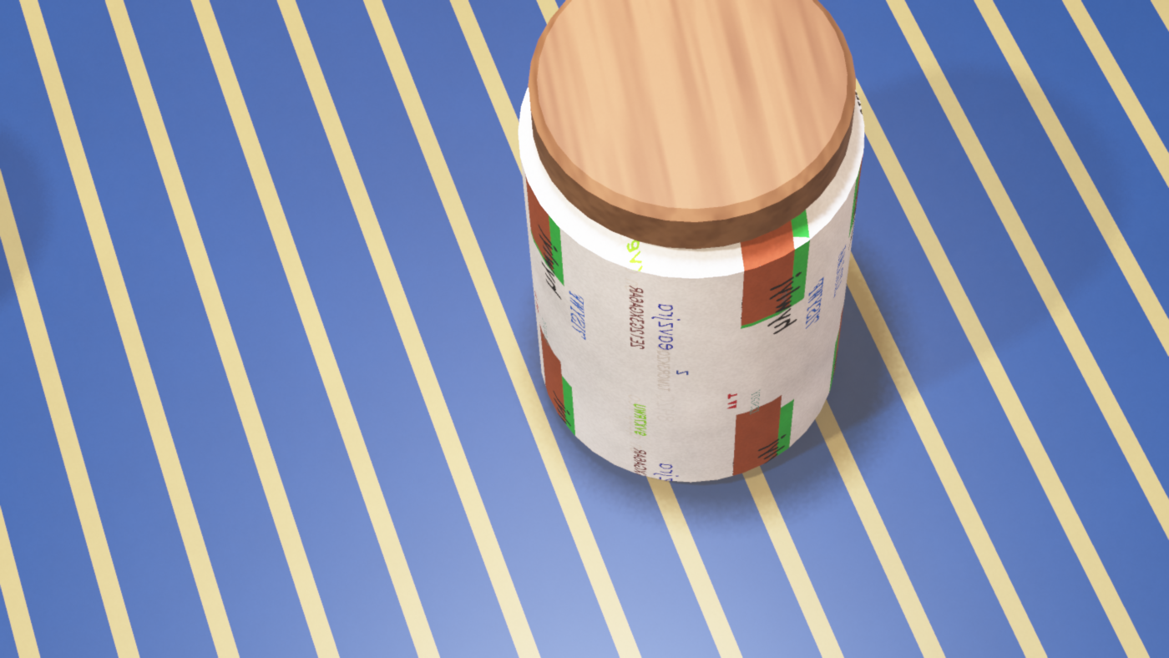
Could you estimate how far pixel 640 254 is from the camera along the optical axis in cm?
51.9

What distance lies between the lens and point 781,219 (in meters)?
0.514

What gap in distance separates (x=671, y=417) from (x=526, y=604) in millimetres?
63

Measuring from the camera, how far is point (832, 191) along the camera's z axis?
525 millimetres

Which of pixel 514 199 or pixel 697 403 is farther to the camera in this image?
pixel 514 199

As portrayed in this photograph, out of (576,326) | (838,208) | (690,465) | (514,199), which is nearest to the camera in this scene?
(838,208)

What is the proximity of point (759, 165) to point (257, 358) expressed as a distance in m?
0.182

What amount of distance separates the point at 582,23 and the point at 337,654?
0.172m

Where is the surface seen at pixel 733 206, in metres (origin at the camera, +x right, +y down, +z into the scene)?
(0.031, -0.026, 0.504)

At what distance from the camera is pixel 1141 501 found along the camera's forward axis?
0.608 m

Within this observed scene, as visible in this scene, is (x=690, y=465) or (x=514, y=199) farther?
(x=514, y=199)

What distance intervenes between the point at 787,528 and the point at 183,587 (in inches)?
6.00

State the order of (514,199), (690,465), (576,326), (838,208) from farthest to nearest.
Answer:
(514,199) > (690,465) > (576,326) > (838,208)

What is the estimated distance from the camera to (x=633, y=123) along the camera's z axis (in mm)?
515

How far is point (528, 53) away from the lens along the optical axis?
681 millimetres

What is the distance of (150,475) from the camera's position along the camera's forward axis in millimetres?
620

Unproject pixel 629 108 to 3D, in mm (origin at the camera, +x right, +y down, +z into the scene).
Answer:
(10, -47, 516)

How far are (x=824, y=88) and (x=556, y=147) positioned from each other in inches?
2.32

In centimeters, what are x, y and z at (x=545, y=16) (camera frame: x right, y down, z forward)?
(-1.1, -8.9, 68.7)

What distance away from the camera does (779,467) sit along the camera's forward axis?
0.616 meters

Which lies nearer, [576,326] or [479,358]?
[576,326]

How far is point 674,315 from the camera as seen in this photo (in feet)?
1.751

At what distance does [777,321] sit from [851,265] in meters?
0.103
